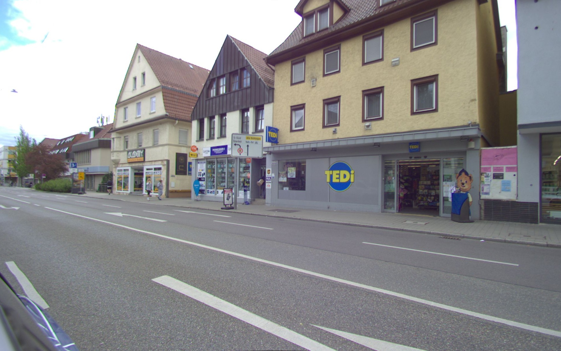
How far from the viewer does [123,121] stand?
32839mm

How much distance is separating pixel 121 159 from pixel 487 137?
33.3m

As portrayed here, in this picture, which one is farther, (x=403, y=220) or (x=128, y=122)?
(x=128, y=122)

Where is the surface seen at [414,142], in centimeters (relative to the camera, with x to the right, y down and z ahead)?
(578, -129, 1220)

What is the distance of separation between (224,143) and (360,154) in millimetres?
10444

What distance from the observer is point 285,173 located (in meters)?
17.1

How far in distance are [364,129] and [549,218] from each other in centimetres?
736

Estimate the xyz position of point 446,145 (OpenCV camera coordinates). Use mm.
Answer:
(6718, -1125, 11507)

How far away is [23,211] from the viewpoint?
14.8 meters

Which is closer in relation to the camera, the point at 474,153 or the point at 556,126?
the point at 556,126

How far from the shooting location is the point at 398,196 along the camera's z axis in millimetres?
13143

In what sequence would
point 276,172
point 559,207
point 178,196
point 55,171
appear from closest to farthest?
point 559,207 < point 276,172 < point 178,196 < point 55,171

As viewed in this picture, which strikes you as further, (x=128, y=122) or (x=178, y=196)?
(x=128, y=122)

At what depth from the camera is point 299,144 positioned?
15370mm

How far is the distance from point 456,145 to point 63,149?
93502 mm

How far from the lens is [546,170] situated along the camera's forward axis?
9767mm

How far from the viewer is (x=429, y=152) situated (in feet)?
39.3

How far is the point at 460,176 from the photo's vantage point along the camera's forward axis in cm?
1087

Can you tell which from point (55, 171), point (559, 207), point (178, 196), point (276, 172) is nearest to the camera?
point (559, 207)

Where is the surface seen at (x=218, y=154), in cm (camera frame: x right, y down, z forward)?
(-412, -142, 2104)

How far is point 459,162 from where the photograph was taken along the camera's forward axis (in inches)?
457

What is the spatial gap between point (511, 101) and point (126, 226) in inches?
850

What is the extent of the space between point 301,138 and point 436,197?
25.1 feet
